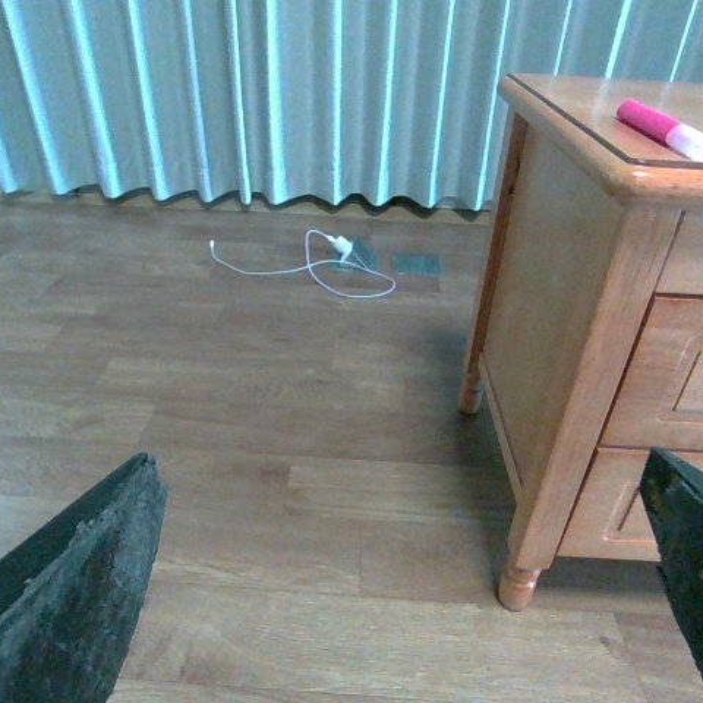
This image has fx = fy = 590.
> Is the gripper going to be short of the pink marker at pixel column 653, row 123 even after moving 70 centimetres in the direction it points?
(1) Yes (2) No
2
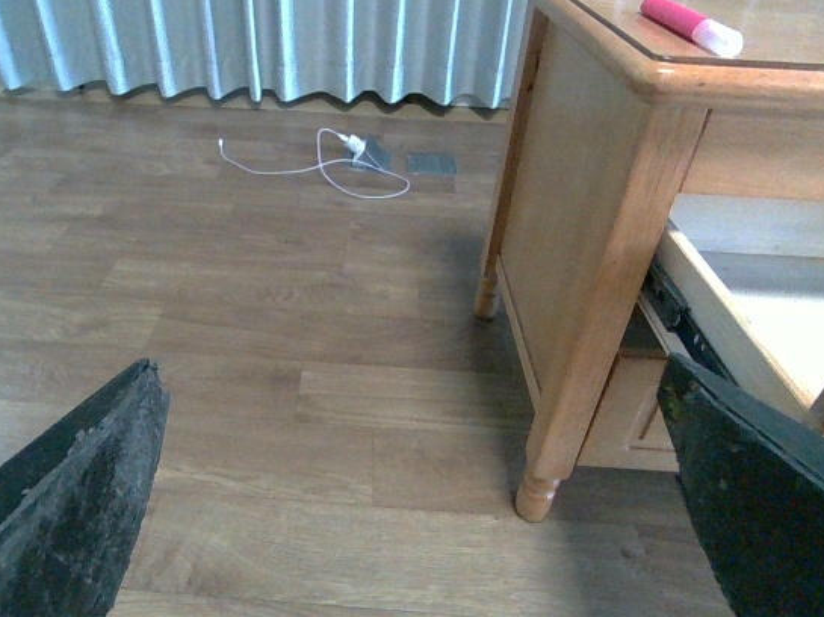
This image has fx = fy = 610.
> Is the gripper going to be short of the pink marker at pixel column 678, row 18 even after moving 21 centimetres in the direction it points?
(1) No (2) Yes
2
